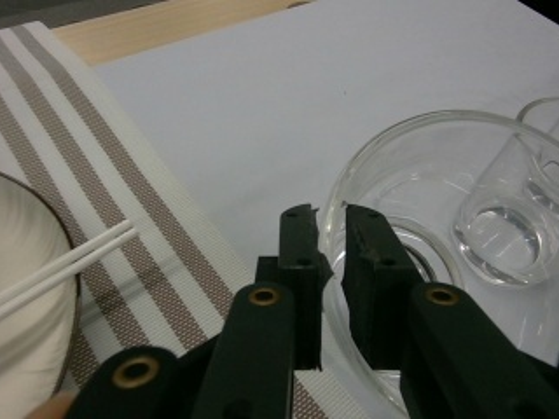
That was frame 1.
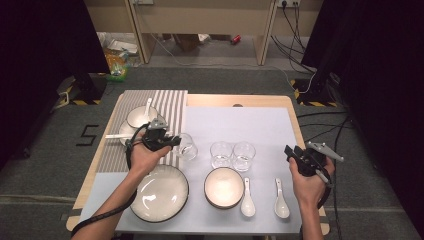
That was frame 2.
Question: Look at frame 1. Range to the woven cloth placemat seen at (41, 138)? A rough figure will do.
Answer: 25 cm

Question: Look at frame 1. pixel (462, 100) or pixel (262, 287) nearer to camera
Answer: Pixel (262, 287)

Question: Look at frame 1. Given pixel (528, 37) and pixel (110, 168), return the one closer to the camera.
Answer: Pixel (110, 168)

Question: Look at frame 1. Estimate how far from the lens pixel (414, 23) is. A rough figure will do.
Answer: 37 cm

